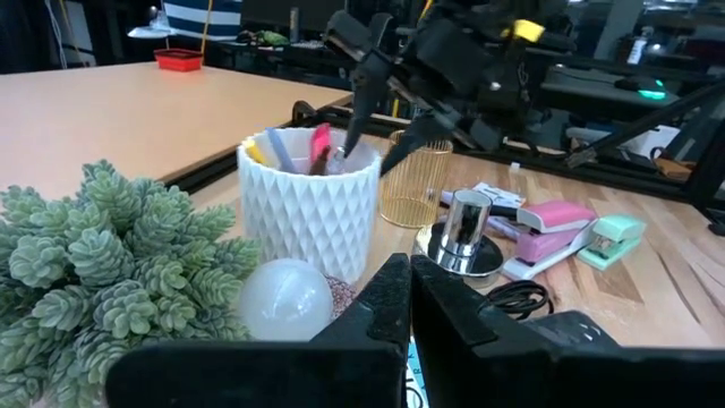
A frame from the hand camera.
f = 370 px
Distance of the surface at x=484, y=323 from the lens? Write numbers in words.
Six centimetres.
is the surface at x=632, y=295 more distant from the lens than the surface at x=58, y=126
No.
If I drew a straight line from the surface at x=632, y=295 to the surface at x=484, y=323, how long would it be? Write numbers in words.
Forty-two centimetres.
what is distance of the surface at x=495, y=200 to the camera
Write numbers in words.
Fifty-four centimetres.
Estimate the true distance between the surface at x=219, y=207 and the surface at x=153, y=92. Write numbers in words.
Eighty-six centimetres.
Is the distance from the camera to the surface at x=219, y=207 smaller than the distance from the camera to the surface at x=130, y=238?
No.
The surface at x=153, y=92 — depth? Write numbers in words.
Ninety centimetres.
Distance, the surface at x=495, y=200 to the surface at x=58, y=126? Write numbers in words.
Seventy-three centimetres.
